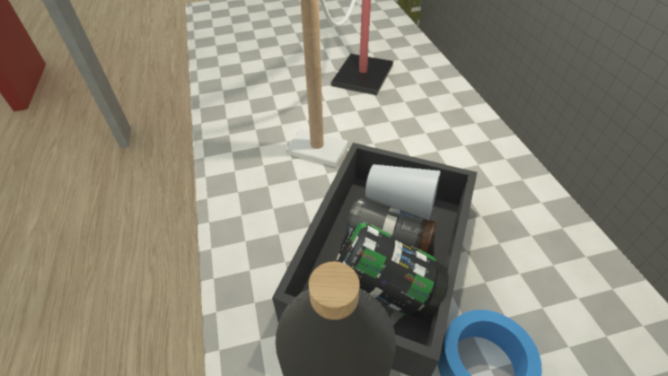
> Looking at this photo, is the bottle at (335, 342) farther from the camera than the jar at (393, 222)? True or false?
False.
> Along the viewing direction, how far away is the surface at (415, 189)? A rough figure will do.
About 56 cm.
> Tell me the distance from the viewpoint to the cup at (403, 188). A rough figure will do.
About 56 cm.
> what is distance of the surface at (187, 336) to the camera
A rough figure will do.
About 130 cm.
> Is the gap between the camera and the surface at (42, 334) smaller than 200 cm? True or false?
True.
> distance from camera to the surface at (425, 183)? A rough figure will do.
About 56 cm.
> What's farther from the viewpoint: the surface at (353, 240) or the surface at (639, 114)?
The surface at (639, 114).
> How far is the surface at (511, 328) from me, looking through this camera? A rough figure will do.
About 50 cm.
